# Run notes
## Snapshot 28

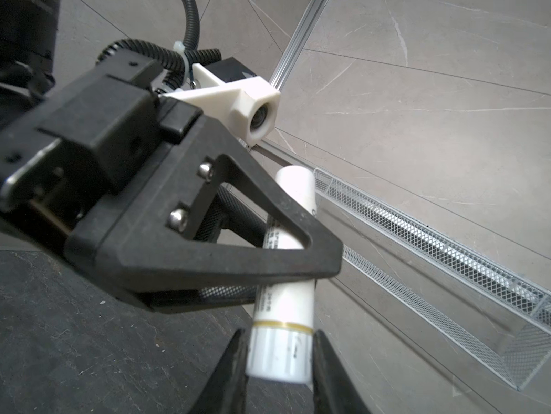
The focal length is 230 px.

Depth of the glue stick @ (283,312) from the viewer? 0.086 meters.
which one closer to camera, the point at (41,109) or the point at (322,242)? The point at (41,109).
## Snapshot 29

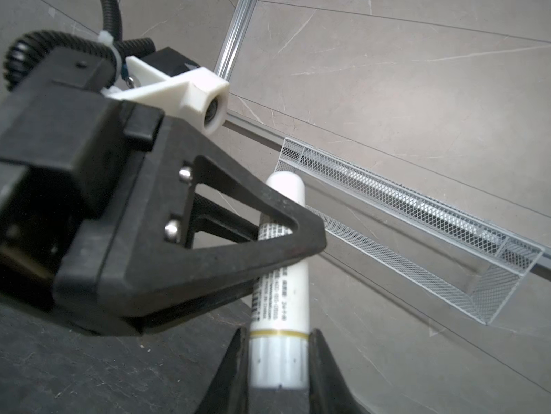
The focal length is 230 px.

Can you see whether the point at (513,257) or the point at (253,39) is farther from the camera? The point at (253,39).
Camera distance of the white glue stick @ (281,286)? 0.092 meters.
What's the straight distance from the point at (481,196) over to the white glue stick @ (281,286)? 0.523 meters.
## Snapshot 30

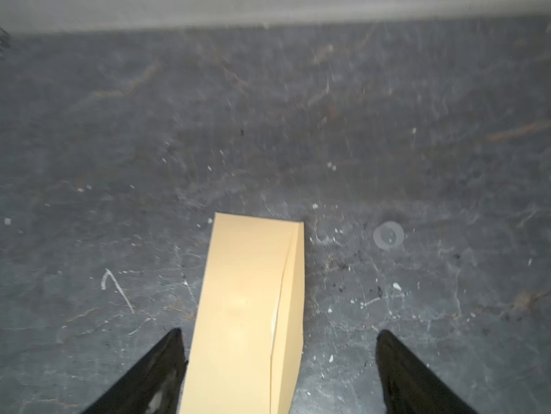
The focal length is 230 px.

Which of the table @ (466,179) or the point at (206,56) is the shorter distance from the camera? The table @ (466,179).
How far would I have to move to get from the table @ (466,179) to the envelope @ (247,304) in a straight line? 0.288 meters.
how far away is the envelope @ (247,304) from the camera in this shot 0.274 meters.
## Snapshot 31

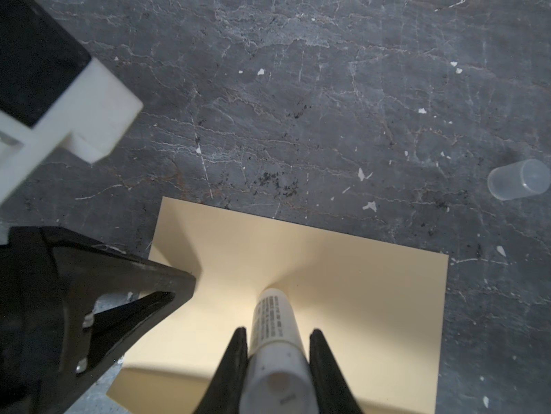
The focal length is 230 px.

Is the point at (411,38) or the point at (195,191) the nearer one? The point at (195,191).
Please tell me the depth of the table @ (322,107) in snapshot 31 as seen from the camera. 0.187 meters.
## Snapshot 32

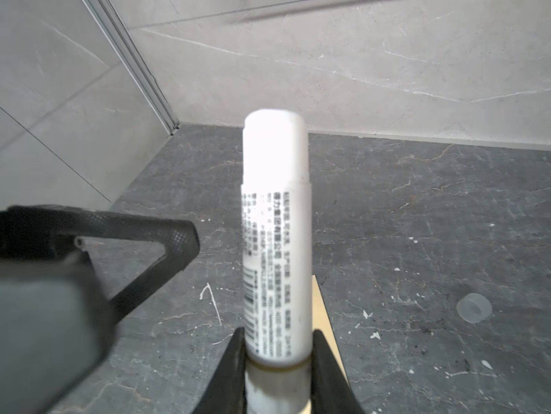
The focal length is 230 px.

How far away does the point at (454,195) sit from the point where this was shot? 0.365 meters.
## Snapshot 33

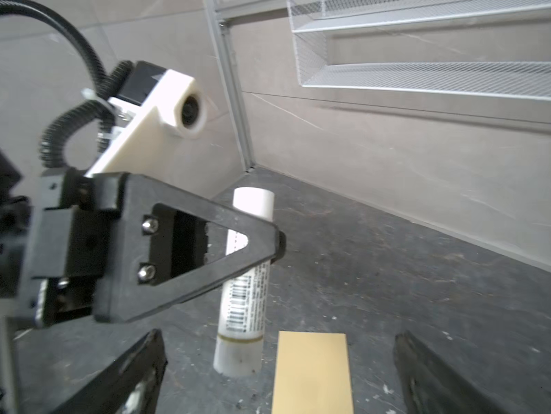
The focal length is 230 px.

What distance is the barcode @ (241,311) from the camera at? 0.118 meters.
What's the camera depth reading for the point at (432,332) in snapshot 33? 0.358 meters.
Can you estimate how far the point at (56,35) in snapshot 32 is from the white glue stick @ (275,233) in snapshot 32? 0.717 meters.
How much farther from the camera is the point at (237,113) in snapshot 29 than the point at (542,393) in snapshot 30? 0.469 meters.
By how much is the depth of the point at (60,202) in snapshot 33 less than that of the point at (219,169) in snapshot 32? 0.439 meters.
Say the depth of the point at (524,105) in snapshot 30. 0.267 meters.
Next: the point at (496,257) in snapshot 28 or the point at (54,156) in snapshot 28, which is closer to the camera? The point at (54,156) in snapshot 28.
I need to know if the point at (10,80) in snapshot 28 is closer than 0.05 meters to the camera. Nope.
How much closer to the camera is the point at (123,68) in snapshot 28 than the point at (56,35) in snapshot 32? 0.413 meters.
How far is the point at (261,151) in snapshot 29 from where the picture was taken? 0.668 meters.
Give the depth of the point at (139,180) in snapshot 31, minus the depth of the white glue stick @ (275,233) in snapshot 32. 0.107 meters.
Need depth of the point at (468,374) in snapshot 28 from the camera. 0.418 meters.
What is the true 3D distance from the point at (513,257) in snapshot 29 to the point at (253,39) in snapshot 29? 0.772 meters.
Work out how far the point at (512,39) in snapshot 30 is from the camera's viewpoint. 0.286 meters.
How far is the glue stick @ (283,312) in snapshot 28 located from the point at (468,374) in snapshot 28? 0.545 meters.
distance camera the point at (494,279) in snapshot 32 0.287 meters.
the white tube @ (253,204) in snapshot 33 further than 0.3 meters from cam Nope.
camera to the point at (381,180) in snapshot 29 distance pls 0.484 meters.
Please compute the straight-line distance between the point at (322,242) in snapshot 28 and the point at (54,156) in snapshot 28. 0.089 meters.
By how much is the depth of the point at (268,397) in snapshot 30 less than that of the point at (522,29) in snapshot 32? 0.061 meters.
